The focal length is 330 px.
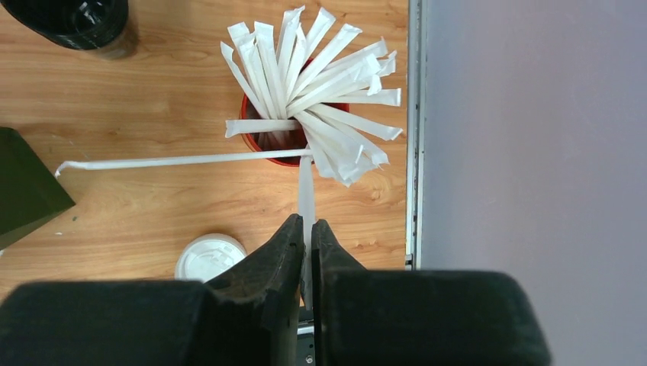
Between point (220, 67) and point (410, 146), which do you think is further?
point (410, 146)

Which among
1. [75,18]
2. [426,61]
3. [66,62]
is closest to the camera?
[75,18]

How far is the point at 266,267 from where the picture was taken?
0.09 meters

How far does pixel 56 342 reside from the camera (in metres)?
0.03

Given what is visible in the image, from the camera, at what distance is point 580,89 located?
31.4 cm

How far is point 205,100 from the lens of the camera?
17.07 inches

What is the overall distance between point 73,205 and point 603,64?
587 mm

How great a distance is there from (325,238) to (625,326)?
33.9 cm

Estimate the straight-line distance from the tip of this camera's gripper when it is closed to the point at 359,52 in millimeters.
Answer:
179

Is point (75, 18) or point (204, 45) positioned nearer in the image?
point (75, 18)

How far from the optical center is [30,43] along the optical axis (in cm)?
37.8

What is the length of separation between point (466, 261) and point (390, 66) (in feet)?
1.13

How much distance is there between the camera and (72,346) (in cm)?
3.0

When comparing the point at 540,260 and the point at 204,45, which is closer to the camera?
the point at 540,260

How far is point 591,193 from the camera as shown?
30.8cm

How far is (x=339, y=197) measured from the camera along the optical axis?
1.628 ft

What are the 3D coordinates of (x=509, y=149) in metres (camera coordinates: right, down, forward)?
(0.232, -0.039, 0.398)

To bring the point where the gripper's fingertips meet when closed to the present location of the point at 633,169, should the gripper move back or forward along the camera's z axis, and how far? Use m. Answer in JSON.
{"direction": "forward", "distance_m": 0.126}

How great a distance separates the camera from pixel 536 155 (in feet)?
1.19

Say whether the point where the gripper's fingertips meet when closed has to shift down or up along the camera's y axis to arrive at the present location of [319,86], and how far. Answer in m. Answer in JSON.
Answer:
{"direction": "up", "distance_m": 0.100}

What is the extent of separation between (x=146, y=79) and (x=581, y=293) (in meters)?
0.54

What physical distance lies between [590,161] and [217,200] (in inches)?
16.72

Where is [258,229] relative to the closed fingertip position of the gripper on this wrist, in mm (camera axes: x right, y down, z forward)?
(-82, 51, 319)

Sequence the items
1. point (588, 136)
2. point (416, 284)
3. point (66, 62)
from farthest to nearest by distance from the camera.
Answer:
point (66, 62), point (588, 136), point (416, 284)

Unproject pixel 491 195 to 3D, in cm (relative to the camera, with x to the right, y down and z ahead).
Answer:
(22.6, 1.9, 42.9)

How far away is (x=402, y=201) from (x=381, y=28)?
267mm

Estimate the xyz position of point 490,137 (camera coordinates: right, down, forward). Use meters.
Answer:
(0.223, -0.057, 0.426)
